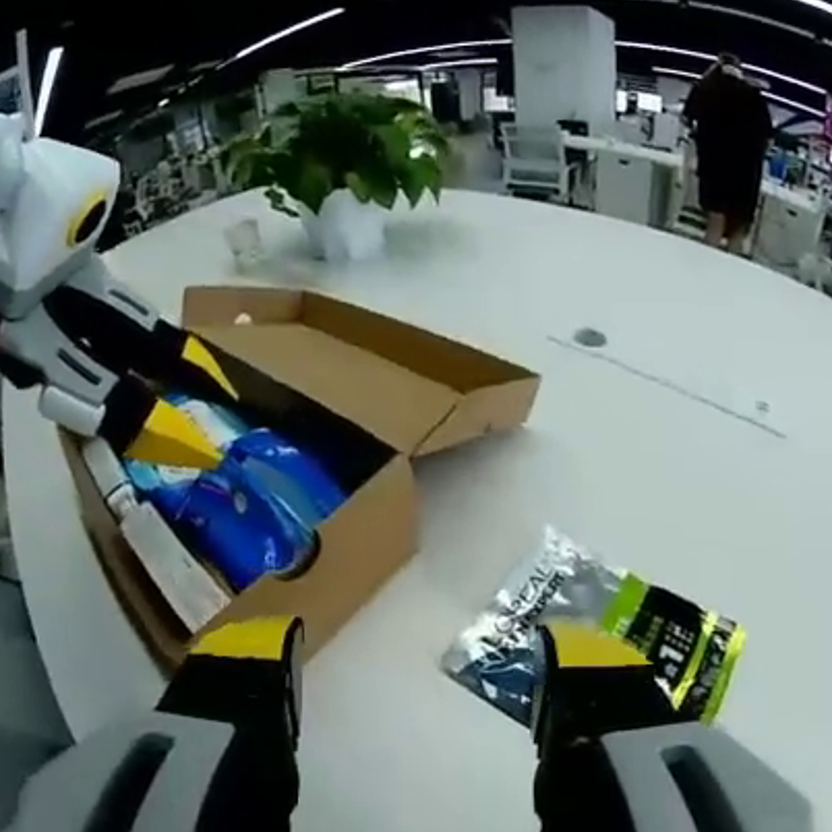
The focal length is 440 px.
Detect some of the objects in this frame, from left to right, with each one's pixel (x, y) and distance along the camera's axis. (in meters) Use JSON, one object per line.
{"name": "blue plastic package", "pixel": [257, 514], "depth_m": 0.255}
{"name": "green potted plant", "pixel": [334, 162], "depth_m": 0.559}
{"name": "brown cardboard box", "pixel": [371, 394], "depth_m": 0.324}
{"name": "white office chair", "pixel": [535, 164], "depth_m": 2.739}
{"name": "white office chair", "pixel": [686, 218], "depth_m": 2.304}

